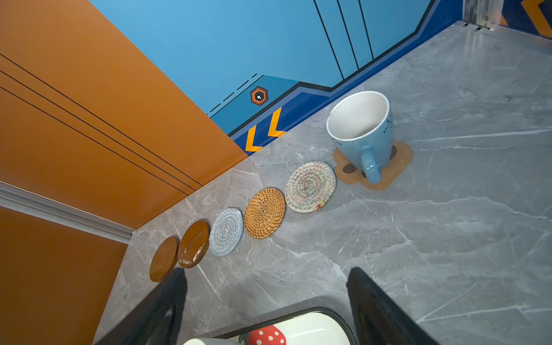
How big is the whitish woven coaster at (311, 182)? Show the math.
Real size ≈ 10.5 cm
Edges: (294, 210), (325, 164)
Apparent size = √((325 - 294)² + (210 - 164)²) = 55 px
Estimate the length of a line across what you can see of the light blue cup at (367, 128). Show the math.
Real size ≈ 10.1 cm
Edges: (341, 101), (390, 153)
Apparent size = √((390 - 341)² + (153 - 101)²) = 71 px
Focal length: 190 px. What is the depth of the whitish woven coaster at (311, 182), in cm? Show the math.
Depth = focal length × real size / apparent size = 190 × 10.5 / 55 = 36.3 cm
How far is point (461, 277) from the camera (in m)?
0.21
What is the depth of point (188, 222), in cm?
57.0
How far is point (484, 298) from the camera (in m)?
0.20
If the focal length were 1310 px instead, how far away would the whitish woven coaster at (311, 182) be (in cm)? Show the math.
Depth = focal length × real size / apparent size = 1310 × 10.5 / 55 = 250.1 cm
